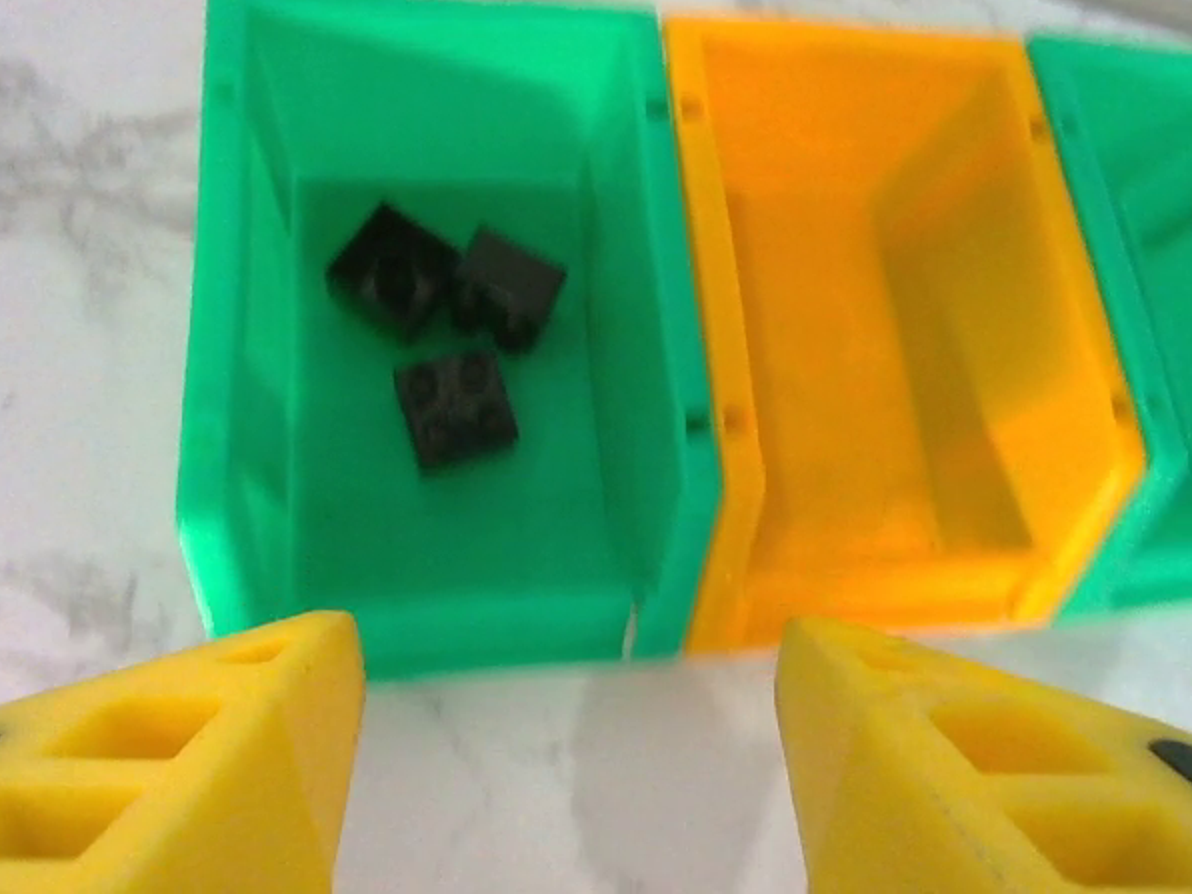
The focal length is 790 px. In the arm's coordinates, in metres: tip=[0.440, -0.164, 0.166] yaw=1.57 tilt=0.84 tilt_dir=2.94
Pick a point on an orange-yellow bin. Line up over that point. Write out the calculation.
Orange-yellow bin: pixel (887, 295)
Spot straight below the gripper: (476, 651)
Offset right in the picture ≈ 0.154 m
Offset up in the picture ≈ 0.132 m
Picture right, in the arm's axes = (cos(yaw), sin(yaw)) = (cos(1.57), sin(1.57)) = (0.001, 1.000)
Picture up, in the arm's axes = (-sin(yaw), cos(yaw)) = (-1.000, 0.001)
Move = offset right × picture right + offset up × picture up = 0.154 × (0.001, 1.000) + 0.132 × (-1.000, 0.001) = (-0.132, 0.154) m
Goal = tip + move = (0.440, -0.164) + (-0.132, 0.154) = (0.308, -0.010) m
Distance to move = √((-0.132)² + 0.154²) = 0.203 m
Lined up before the move (within 0.02 m)? 0.203 ≥ 0.02, so no
